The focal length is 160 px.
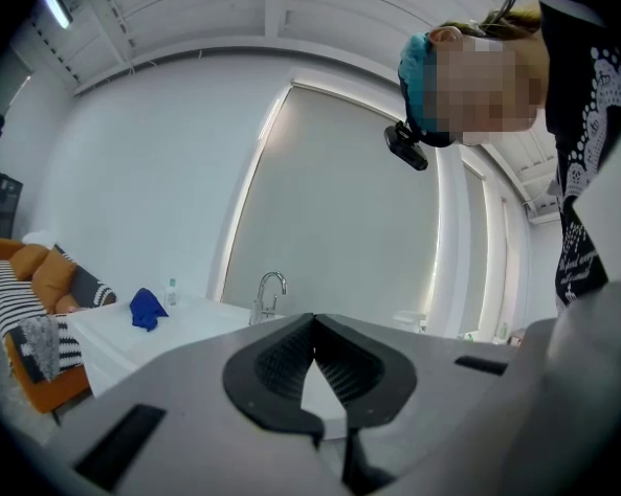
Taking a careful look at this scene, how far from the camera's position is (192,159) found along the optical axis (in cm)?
69.1

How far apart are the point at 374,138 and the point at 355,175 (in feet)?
1.500

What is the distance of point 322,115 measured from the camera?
1.029m

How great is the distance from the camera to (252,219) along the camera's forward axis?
0.905 meters

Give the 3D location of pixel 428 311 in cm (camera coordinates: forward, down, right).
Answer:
(112.5, 55.8, 101.2)

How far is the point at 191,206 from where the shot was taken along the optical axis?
2.233 ft

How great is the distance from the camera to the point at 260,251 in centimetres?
90.2

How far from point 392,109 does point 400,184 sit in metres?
0.814

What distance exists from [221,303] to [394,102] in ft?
6.648

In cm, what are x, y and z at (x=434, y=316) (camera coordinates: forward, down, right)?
(106.6, 58.7, 102.5)

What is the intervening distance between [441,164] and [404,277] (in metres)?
1.253

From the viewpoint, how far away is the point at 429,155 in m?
1.236

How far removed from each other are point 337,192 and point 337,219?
0.190 meters

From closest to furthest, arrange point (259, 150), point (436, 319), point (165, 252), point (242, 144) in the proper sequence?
point (165, 252) → point (242, 144) → point (259, 150) → point (436, 319)

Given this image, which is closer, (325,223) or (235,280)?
(235,280)

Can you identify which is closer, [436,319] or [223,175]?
[223,175]

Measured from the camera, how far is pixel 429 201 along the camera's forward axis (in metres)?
1.182

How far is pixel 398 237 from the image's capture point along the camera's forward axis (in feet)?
3.572

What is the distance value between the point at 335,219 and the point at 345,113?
0.976m

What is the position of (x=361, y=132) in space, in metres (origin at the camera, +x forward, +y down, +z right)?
(1.083, -0.958, 0.426)

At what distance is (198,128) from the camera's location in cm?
70.3

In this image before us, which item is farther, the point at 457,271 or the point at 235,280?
the point at 457,271

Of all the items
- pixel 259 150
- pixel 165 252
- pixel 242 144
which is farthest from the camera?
pixel 259 150
